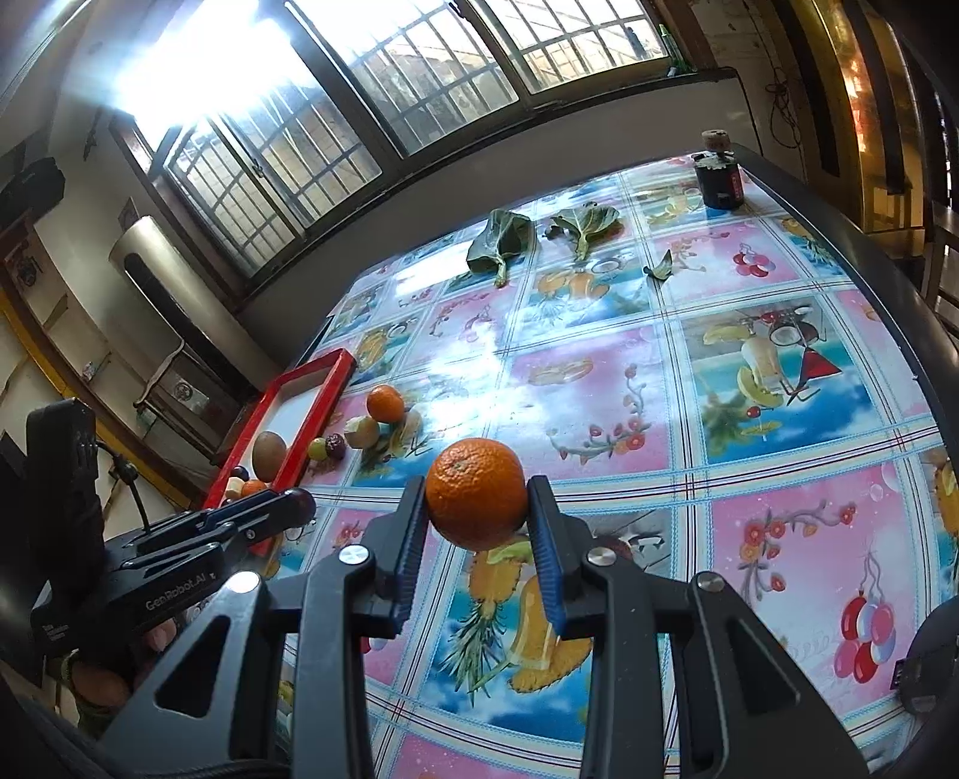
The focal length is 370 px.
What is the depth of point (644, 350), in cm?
24.3
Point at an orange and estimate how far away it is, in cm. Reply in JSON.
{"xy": [478, 501], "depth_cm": 9.9}
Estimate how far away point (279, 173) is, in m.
1.413
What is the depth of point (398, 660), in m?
0.173
